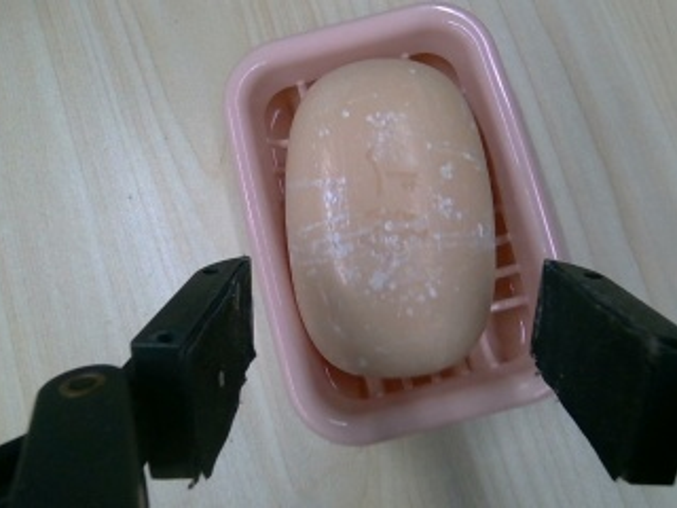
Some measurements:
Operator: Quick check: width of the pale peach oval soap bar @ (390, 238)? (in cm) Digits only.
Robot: 5.7
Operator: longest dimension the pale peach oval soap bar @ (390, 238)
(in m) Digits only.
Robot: 0.089
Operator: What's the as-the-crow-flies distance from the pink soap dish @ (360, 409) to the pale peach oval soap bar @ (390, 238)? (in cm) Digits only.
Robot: 4.9
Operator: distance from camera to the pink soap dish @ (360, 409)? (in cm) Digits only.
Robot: 13.0
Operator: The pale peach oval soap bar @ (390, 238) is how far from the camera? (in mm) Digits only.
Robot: 121
